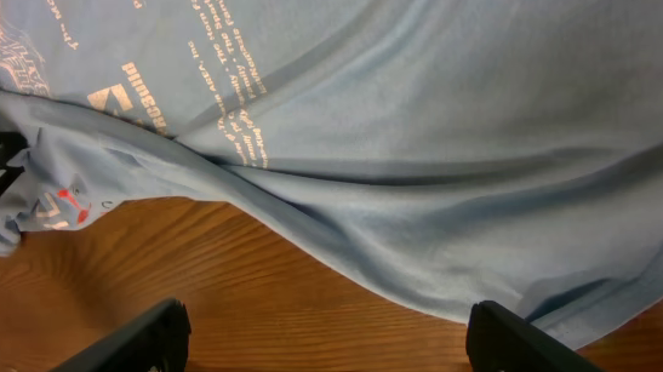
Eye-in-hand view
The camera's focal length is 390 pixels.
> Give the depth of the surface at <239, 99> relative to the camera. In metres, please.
I'd estimate 0.246 metres.
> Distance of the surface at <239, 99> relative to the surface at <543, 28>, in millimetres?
roughly 169 millimetres
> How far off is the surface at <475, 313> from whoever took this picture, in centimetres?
It's 9.4 centimetres away.
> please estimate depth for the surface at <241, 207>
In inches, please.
The depth is 11.2 inches.
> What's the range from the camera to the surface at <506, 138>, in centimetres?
Around 19.6 centimetres.
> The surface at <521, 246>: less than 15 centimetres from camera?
No
